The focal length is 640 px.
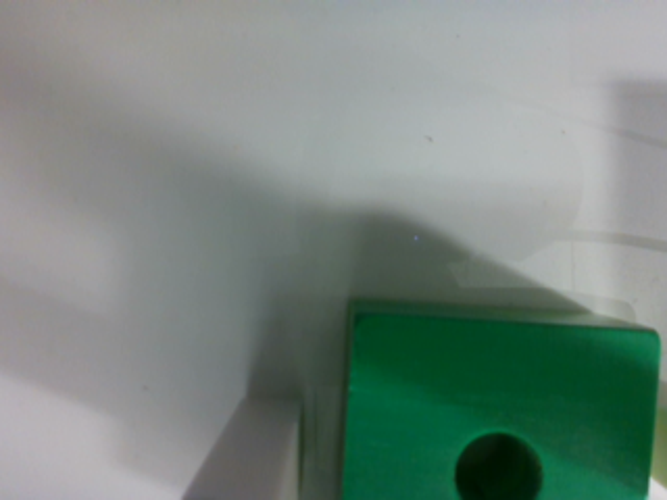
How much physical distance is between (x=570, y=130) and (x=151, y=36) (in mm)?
102

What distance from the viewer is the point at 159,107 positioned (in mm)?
152

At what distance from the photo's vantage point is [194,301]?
0.154m

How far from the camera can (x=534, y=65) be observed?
154 mm

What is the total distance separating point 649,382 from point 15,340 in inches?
5.48

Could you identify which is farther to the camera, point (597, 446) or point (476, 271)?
point (476, 271)

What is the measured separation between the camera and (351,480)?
0.410ft

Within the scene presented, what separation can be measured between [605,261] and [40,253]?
135 mm

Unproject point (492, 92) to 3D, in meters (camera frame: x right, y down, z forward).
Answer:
(0.038, -0.037, 0.154)

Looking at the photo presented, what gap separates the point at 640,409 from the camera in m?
0.124

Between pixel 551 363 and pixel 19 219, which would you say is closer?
pixel 551 363

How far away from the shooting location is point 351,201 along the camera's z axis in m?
0.154

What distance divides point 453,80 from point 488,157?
2.0 cm

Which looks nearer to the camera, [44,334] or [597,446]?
[597,446]

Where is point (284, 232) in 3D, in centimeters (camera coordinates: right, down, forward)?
(-1.2, -0.4, 15.4)

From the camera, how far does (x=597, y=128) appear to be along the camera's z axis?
154 millimetres

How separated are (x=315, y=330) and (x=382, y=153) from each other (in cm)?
4.6

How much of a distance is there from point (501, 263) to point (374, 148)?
1.63 inches

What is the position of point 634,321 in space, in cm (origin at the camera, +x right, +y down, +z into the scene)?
(7.2, 1.8, 15.5)

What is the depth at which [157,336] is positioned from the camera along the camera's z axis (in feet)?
0.504

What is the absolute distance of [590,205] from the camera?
0.155 meters
